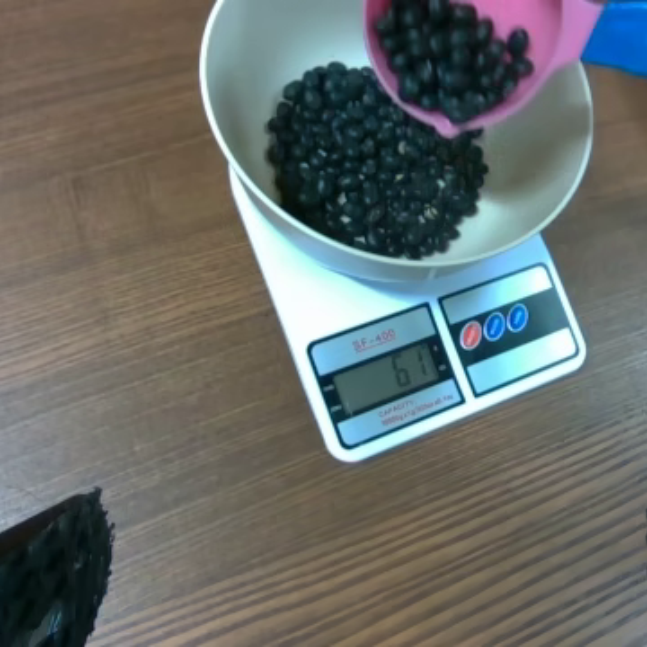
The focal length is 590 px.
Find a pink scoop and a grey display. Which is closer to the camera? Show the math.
Pink scoop: at (554, 33), depth ≈ 19.2 cm
Grey display: at (401, 371), depth ≈ 29.4 cm
Compare the depths: 19.2 < 29.4
Answer: pink scoop
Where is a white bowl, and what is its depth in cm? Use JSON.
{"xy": [270, 38], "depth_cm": 26.9}
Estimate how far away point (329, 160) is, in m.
0.287
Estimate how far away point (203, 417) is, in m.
0.289
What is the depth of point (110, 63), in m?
0.331
